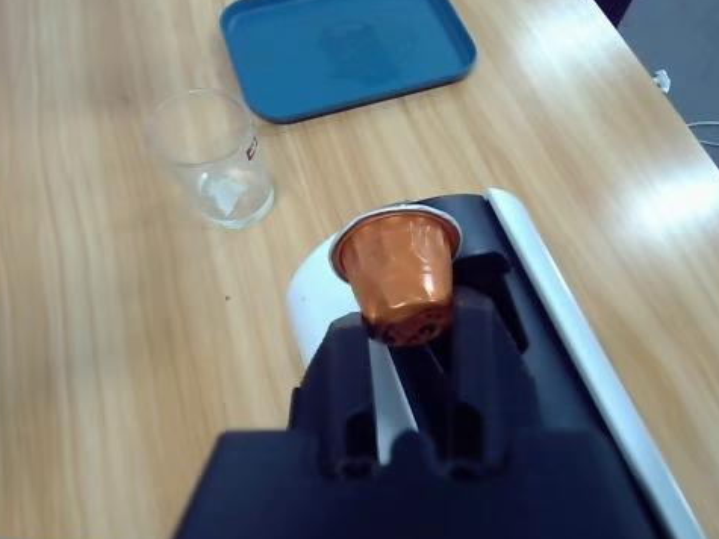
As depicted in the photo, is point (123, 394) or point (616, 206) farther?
point (616, 206)

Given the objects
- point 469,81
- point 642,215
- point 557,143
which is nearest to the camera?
point 642,215

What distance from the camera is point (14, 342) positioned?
0.372m

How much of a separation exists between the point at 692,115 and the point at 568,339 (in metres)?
1.808

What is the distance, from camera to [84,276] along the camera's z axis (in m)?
0.398

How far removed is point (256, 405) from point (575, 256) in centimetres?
29.6

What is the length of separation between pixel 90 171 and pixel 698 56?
6.581ft

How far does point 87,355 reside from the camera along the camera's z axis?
0.365 metres

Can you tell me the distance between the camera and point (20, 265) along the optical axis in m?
0.404

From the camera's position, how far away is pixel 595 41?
20.00 inches

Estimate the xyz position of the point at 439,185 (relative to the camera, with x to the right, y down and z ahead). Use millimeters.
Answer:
(75, -78, 428)

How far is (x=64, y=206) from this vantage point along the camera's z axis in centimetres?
43.2

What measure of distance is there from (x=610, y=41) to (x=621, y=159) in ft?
0.543

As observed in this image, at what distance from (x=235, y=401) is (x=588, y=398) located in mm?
279

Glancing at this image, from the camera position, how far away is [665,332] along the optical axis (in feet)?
1.142

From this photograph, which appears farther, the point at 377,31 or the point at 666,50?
the point at 666,50

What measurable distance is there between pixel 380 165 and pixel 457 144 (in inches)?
3.14

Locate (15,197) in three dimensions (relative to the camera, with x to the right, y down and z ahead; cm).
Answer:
(-30.2, -6.2, 43.8)

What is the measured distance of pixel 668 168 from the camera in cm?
42.4

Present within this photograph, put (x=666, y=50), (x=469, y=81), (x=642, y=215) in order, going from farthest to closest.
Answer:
1. (x=666, y=50)
2. (x=469, y=81)
3. (x=642, y=215)

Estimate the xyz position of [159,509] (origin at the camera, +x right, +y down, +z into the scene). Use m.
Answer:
(-0.139, 0.166, 0.309)

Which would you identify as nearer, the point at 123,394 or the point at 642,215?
the point at 123,394

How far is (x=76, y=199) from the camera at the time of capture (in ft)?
1.427
